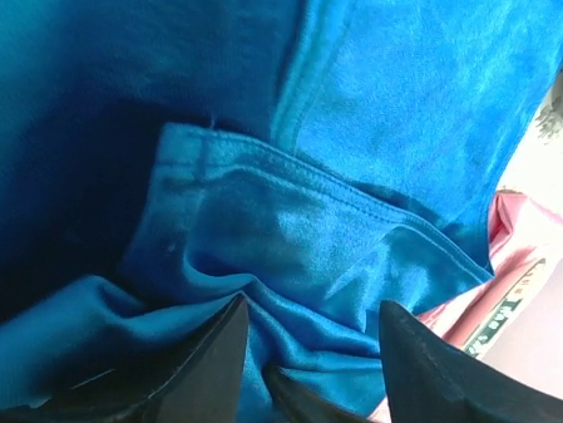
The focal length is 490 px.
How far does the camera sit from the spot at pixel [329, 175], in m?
0.145
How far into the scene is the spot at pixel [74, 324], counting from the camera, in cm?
9.9
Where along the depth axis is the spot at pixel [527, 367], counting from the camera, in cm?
75.8
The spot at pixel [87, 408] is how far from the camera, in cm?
6.7
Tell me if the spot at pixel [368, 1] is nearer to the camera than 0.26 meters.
yes
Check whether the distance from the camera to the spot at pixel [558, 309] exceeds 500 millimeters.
yes
